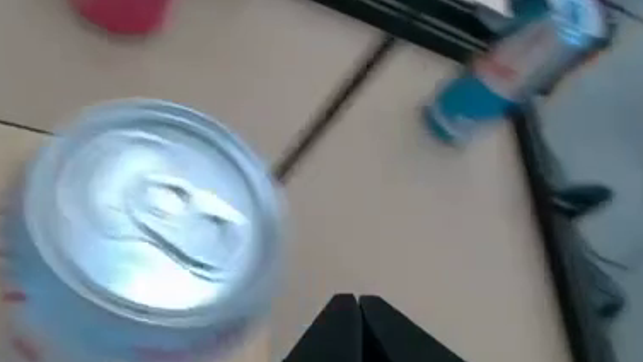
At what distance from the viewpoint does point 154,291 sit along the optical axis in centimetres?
11.1

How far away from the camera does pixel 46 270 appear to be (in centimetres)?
10.5

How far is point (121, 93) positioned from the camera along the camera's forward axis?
1.080 feet

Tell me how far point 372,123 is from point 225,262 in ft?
1.04

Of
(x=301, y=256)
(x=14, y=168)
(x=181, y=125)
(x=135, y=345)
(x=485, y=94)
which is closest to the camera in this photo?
(x=135, y=345)

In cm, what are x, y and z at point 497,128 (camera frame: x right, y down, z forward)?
(15.8, -4.6, 50.7)

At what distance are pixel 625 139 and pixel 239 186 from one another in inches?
113.93

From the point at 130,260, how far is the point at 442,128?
0.36 metres

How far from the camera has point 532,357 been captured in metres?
0.38

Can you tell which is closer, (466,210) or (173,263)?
(173,263)

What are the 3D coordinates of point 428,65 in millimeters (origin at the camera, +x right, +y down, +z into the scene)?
(96, -102, 506)

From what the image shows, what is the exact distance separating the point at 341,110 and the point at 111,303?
32.8cm

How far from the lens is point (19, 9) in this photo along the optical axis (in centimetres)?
32.7

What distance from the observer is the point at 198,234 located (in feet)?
0.40

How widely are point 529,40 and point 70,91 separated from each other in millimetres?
289

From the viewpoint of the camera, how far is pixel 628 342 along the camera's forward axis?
6.244ft

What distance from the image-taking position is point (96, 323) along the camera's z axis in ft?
0.35

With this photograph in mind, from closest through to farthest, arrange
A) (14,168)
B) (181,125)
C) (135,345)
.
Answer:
(135,345) < (181,125) < (14,168)

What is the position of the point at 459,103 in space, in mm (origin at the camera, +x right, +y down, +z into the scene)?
(104, -58, 426)

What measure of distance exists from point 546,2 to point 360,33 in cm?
16.1

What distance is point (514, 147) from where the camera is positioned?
505 mm

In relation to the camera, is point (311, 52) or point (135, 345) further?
point (311, 52)

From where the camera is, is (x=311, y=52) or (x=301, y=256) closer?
(x=301, y=256)
